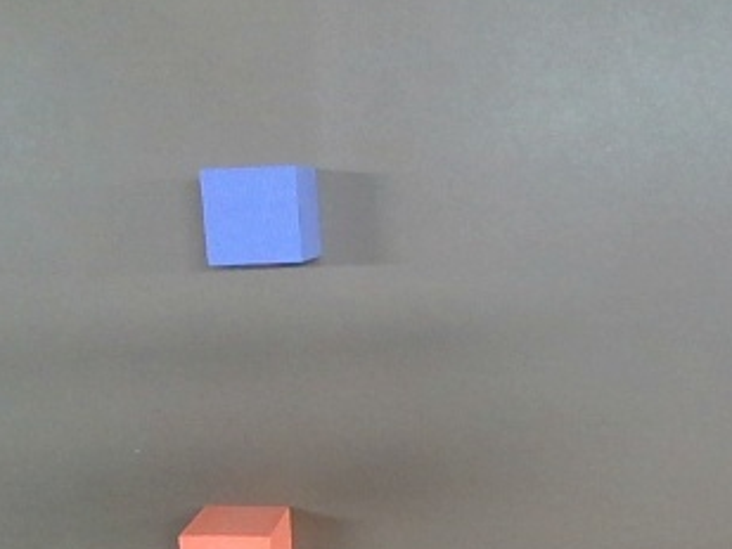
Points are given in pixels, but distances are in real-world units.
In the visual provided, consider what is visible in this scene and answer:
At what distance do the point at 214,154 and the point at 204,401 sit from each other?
0.173 metres

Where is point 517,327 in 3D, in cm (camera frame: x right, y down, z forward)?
(10.6, 3.7, 63.2)

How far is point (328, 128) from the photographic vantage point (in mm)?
639

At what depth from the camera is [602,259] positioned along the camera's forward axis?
61.8 cm

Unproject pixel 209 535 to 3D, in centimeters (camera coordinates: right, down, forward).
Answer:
(-10.3, 17.6, 62.4)

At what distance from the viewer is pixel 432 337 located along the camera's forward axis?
643mm

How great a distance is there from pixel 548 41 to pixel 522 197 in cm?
10.4

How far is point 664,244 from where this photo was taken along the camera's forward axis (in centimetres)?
61.0

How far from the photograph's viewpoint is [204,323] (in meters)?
0.668

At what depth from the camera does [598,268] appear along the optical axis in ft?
2.031

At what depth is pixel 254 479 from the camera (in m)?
0.676

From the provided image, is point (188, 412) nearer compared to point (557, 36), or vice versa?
point (557, 36)

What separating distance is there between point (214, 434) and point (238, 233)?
16.5 centimetres

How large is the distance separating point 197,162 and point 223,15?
0.321 ft

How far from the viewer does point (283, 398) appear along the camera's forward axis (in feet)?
2.184

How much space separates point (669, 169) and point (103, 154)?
38.5 cm

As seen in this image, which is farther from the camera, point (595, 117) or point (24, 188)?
point (24, 188)

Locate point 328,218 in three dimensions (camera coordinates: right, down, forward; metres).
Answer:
(-0.024, -0.037, 0.646)

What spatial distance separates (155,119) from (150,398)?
19.5cm

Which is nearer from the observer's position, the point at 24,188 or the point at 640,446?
the point at 640,446

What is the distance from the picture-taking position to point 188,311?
670 millimetres
